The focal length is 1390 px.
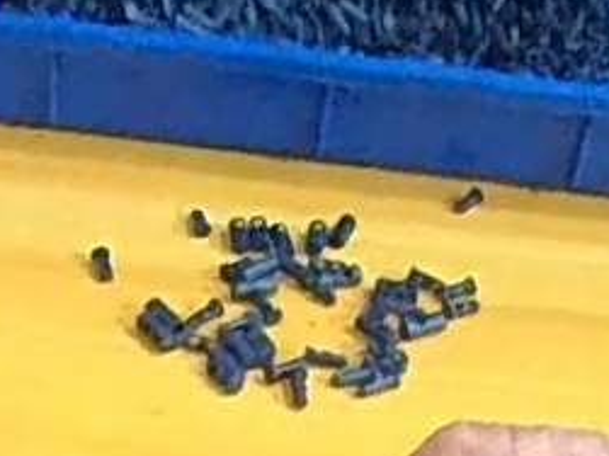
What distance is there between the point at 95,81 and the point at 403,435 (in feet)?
0.805

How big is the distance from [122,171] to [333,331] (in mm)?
143

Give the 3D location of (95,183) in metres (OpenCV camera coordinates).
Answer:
(-0.093, -0.020, 0.621)

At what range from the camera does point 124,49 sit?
0.638 metres

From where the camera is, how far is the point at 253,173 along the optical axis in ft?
2.102

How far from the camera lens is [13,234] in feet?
1.897

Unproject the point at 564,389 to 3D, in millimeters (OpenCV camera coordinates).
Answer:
(100, 62, 537)

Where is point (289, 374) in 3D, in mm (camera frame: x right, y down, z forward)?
(-5, 55, 519)

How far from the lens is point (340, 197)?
62.8cm

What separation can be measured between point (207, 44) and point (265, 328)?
157mm

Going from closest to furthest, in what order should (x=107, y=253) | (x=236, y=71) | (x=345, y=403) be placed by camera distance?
(x=345, y=403)
(x=107, y=253)
(x=236, y=71)

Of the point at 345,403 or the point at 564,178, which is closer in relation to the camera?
the point at 345,403

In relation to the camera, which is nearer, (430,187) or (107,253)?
(107,253)

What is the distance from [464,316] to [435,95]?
121 millimetres

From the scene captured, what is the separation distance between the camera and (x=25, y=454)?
18.68 inches

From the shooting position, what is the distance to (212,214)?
0.606 meters

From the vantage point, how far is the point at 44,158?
634 mm

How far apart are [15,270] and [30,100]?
0.121m

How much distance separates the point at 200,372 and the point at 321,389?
45 millimetres

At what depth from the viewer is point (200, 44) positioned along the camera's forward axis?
24.96 inches

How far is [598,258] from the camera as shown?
2.022 feet

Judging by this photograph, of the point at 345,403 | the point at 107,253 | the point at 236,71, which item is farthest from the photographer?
the point at 236,71

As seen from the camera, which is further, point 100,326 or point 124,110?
point 124,110
